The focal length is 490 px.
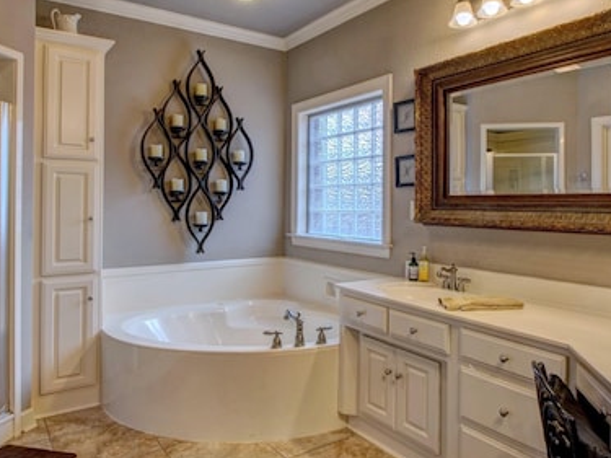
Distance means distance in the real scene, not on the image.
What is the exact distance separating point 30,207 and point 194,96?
1.45m

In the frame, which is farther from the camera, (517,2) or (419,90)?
(419,90)

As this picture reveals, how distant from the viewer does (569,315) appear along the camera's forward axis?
206 cm

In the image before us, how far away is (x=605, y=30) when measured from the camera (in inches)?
77.6

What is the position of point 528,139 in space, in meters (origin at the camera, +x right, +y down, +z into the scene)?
(1.13, -0.45, 2.35)

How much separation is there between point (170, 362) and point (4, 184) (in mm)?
1355

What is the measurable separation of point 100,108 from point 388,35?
196 centimetres

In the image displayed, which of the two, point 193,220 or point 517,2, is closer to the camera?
point 517,2

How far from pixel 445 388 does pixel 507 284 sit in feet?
2.05

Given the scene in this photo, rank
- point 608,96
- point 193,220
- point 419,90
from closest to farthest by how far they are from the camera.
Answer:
point 608,96 → point 419,90 → point 193,220

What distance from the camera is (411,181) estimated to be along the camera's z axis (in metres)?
3.03

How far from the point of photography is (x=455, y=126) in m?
2.72

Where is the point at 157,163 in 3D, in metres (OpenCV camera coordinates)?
(-1.10, -0.50, 3.71)

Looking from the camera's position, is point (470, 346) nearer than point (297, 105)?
Yes

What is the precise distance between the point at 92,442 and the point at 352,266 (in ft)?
6.29

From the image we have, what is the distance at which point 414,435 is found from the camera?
7.93ft

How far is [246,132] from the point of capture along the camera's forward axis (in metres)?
4.09

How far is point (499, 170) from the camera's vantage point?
97.7 inches

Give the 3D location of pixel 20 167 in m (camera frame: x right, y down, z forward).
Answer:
(-1.60, -0.36, 2.86)

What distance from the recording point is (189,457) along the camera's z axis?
2.66 meters

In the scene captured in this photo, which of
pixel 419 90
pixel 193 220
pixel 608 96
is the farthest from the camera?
pixel 193 220

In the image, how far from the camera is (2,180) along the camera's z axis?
2815mm

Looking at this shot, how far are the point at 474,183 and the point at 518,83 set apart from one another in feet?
1.85
